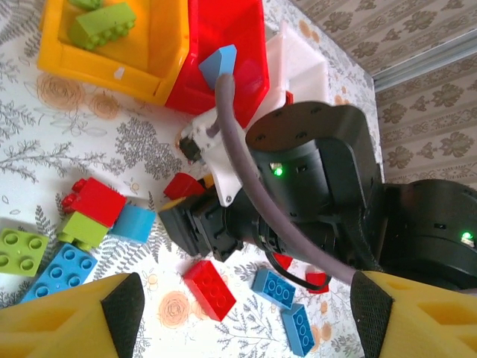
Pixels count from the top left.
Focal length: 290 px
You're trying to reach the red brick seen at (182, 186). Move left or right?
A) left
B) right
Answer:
A) left
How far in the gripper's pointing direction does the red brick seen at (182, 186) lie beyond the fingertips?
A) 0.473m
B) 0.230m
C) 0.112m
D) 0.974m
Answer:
B) 0.230m
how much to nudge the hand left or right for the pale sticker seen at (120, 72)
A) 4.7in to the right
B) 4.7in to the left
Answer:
B) 4.7in to the left
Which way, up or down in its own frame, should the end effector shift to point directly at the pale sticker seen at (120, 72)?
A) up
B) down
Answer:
A) up
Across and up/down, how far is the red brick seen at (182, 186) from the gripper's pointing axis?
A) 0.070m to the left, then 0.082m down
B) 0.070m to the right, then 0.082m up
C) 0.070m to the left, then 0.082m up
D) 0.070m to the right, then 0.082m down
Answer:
A) 0.070m to the left, then 0.082m down
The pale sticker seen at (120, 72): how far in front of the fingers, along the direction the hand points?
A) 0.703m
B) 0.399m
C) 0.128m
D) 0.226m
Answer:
D) 0.226m
